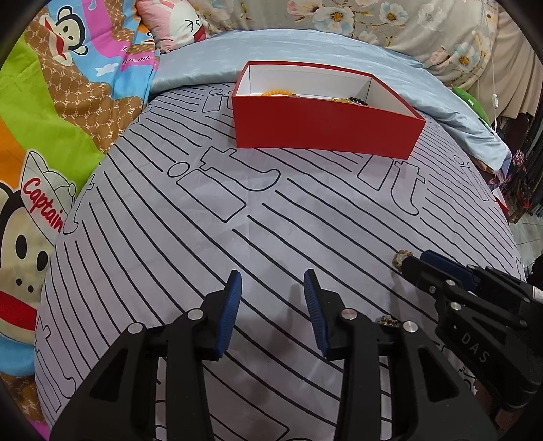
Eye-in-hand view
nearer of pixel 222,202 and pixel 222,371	pixel 222,371
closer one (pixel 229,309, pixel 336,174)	pixel 229,309
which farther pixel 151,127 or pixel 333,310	pixel 151,127
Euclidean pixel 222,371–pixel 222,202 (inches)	5.5
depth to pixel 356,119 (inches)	7.5
